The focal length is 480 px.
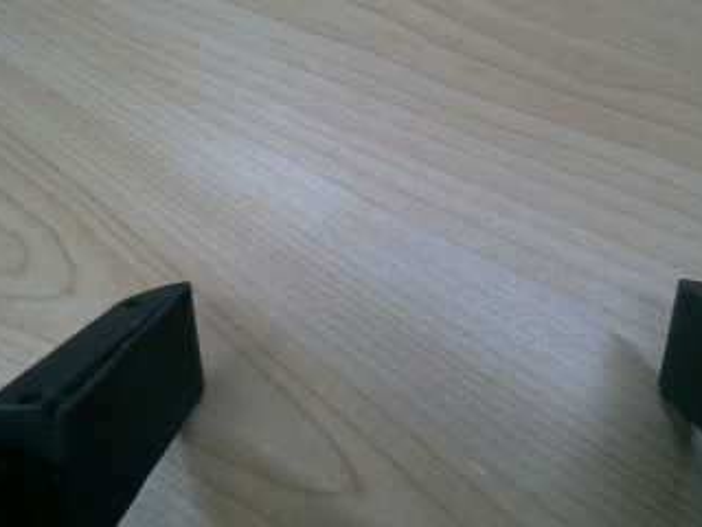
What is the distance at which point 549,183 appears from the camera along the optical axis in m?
0.117

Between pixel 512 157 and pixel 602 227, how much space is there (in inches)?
1.12

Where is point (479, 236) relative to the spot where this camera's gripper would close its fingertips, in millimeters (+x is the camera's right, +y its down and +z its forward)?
(14, -13, 0)

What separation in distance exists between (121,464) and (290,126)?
0.092 m

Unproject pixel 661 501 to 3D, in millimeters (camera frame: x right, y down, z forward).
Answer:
(58, 45, 85)

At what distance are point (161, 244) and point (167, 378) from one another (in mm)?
50

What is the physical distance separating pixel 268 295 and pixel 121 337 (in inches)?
1.75

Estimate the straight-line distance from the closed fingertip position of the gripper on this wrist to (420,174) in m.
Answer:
0.030

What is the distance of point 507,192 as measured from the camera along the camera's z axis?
11.7 centimetres

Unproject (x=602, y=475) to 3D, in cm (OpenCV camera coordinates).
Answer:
(4.8, 4.1, 8.8)

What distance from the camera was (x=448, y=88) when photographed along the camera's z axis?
5.22 inches

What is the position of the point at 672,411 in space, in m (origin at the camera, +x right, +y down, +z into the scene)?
(0.065, 0.030, 0.092)

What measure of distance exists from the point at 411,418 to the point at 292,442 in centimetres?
2.4

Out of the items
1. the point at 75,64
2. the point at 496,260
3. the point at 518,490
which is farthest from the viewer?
the point at 75,64

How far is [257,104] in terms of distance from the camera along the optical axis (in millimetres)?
134

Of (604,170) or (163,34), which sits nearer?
(604,170)

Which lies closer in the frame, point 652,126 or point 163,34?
point 652,126

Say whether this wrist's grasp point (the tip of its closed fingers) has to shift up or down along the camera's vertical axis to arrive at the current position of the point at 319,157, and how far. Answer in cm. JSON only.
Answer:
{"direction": "up", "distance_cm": 3.4}

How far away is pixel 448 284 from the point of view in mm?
107

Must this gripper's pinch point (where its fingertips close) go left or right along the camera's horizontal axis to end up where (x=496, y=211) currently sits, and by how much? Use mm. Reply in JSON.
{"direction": "right", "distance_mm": 19}

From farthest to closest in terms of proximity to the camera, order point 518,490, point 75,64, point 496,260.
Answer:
point 75,64
point 496,260
point 518,490

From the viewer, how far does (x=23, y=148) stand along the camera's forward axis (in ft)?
0.436

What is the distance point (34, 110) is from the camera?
0.453 ft

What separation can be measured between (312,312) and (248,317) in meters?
0.014

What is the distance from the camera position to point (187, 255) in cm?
11.5

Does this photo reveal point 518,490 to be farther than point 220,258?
No

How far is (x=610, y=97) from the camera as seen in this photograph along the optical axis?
12.8 centimetres
